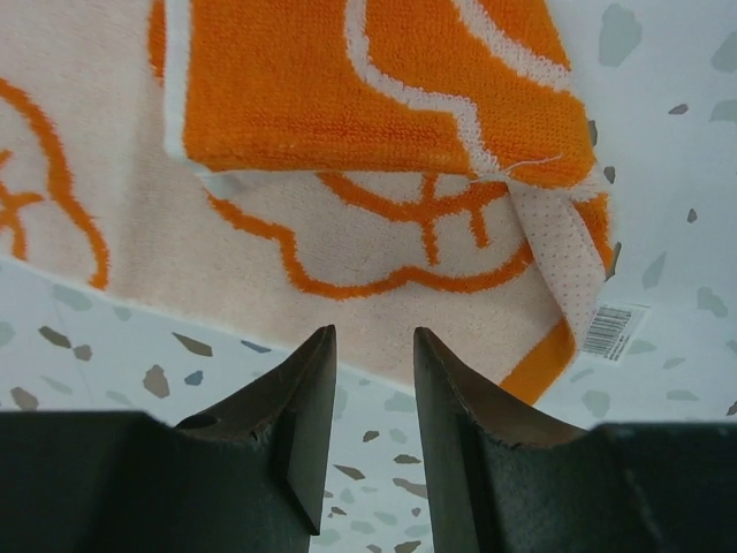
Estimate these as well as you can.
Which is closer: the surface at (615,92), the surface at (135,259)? The surface at (615,92).
